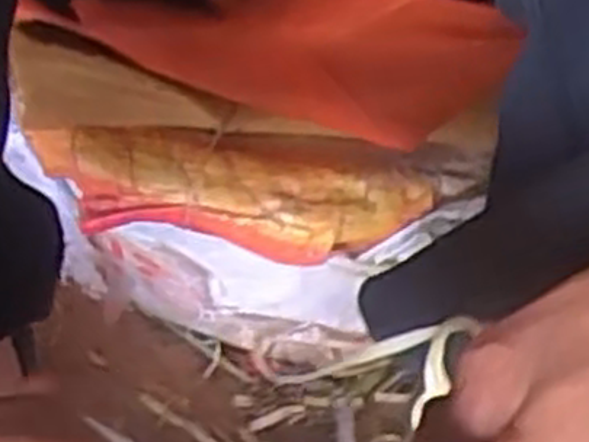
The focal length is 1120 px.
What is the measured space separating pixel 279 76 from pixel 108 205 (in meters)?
0.119

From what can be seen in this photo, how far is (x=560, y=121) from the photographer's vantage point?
1.162ft

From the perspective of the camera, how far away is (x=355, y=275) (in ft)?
1.899

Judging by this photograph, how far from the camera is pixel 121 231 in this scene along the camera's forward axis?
0.597 m

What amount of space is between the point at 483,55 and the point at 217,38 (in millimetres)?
120

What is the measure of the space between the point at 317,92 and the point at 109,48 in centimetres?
10.4

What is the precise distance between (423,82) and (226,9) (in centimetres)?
9.7

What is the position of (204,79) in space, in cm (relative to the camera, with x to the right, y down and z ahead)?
(-4.2, -6.6, 52.7)

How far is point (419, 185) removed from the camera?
21.85 inches

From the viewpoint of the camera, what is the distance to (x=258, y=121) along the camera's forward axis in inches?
22.11

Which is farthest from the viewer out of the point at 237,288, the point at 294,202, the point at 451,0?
the point at 237,288

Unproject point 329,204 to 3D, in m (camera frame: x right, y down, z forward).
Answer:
(0.017, -0.008, 0.546)

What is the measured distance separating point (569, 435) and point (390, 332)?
0.191 meters

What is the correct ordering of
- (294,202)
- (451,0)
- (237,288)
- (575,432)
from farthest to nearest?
(237,288) > (294,202) > (451,0) > (575,432)

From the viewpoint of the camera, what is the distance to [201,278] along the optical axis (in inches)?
23.70

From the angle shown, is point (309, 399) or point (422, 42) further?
point (309, 399)

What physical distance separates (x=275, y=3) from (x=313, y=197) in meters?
0.096

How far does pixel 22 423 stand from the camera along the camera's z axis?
22.0cm

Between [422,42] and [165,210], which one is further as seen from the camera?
[165,210]

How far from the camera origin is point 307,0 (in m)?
0.499

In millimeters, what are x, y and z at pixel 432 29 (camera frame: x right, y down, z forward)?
(60, -83, 489)

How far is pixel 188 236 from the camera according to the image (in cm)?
58.2
